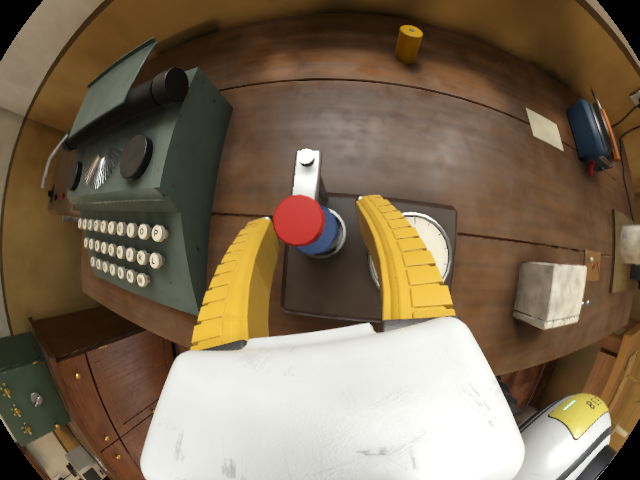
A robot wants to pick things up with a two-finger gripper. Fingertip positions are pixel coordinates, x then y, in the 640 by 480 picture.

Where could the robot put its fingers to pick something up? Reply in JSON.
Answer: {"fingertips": [[390, 39], [425, 50]]}

